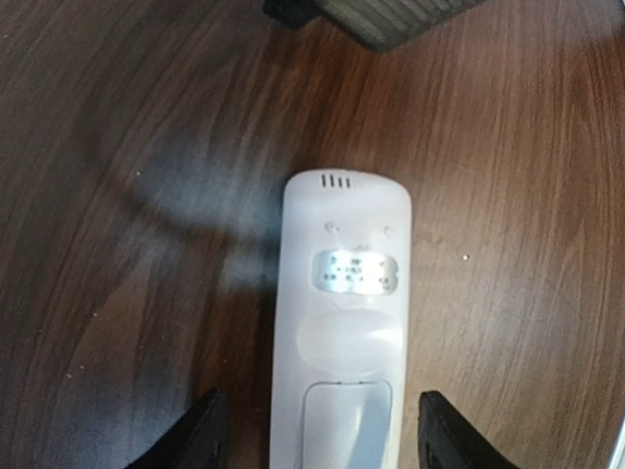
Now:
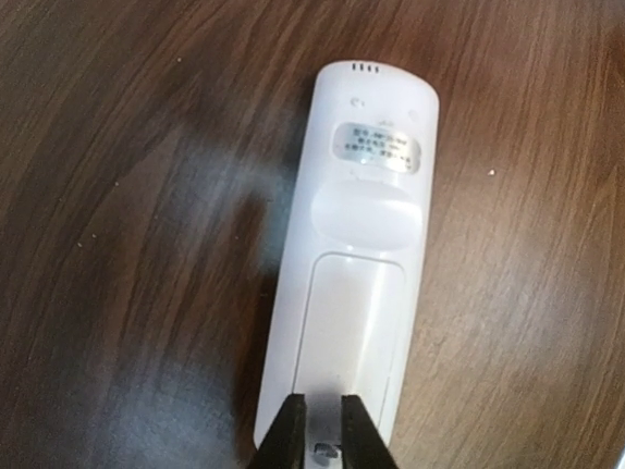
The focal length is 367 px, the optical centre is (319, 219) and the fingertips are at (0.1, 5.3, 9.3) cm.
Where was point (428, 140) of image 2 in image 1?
[404, 253]
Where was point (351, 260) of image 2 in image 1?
[339, 388]
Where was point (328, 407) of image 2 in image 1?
out of view
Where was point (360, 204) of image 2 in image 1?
[343, 333]
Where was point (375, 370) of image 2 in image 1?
out of view
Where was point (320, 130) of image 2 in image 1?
[296, 258]
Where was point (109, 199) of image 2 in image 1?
[90, 330]
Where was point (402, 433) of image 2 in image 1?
out of view
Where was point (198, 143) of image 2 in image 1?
[173, 265]
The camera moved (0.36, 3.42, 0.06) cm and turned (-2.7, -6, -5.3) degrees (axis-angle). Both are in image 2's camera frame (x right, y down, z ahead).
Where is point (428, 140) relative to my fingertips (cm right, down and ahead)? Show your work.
Match in image 1: (404, 253)
Lens distortion: small
Without the rotation = (404, 253) rotated by (2.7, 6, 5.3) degrees = (442, 246)
Shift in y = 246 - 140 = 106 px
Pixels from centre = 246 - 219 = 27 px
Depth = (focal length * move down - pixels from centre * move ahead) / shift = (367 * 3.42 - 27 * 0.06) / 106 = (1255.14 - 1.62) / 106 = 1253.52 / 106 = 11.8 cm
Right of the camera ≈ 3.7 cm
Down from the camera ≈ -2.7 cm
Offset = (right, down, depth) - fingertips = (3.7, -2.7, 11.8) - (0.1, 5.3, 9.3) = (3.6, -8.0, 2.5) cm
Is that point where the fingertips would close? no
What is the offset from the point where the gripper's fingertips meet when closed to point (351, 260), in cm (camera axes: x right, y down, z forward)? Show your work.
Match in image 1: (339, 388)
Lens distortion: too large to triangulate
Depth by eye ≈ 10.3 cm
Right of the camera = (x - centre x) * depth / focal length = (351 - 319) * 10.3 / 367 = 0.9 cm
Down from the camera = (y - centre y) * depth / focal length = (260 - 219) * 10.3 / 367 = 1.2 cm
Offset = (right, down, depth) - fingertips = (0.9, 1.2, 10.3) - (0.1, 5.3, 9.3) = (0.8, -4.1, 1.0) cm
Is that point where the fingertips would close? no
